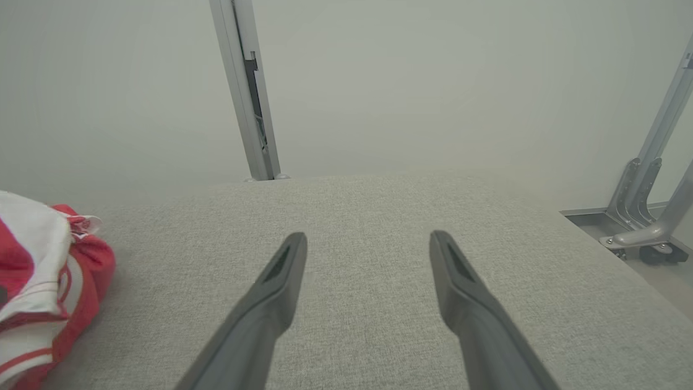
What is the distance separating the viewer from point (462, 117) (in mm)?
706

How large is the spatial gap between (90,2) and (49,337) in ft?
2.069

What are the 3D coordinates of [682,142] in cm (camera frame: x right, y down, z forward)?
(84.9, -13.7, 70.9)

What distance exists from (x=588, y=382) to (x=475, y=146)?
64.7cm

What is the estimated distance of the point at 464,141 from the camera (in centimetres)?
73.4

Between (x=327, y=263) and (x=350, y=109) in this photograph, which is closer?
(x=327, y=263)

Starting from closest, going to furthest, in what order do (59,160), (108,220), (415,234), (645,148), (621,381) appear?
(621,381) → (415,234) → (108,220) → (59,160) → (645,148)

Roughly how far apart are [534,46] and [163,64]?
74.7cm

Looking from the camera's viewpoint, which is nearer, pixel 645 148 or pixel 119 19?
pixel 119 19

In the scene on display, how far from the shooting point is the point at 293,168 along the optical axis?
741 mm

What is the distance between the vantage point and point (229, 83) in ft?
2.078

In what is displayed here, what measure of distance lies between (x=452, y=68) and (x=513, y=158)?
28.8 centimetres

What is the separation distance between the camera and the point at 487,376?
60 mm

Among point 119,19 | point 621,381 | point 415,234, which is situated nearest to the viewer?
point 621,381

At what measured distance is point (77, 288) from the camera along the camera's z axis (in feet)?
0.593

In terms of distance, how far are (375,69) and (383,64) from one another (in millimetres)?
17

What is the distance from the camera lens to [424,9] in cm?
60.0

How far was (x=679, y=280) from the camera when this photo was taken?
668 mm

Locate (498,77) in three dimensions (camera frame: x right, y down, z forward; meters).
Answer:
(0.333, -0.258, 0.668)

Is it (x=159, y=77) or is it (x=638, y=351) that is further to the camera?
(x=159, y=77)

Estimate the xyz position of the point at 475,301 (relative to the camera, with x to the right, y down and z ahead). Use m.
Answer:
(0.032, 0.026, 0.073)

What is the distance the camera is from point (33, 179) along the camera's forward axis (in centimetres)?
68.1

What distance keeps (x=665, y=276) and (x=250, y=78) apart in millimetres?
1073
